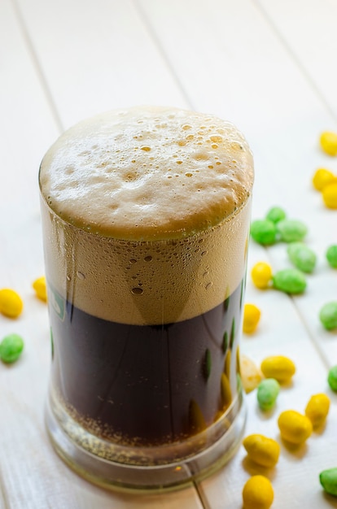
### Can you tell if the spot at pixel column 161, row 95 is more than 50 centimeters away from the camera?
yes

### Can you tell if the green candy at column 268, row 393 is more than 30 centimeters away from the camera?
yes

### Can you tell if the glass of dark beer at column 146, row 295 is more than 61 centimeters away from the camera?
no

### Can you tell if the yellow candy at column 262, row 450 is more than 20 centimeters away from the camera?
yes

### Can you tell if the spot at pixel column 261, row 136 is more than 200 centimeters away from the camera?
no

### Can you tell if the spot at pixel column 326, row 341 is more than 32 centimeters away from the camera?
yes

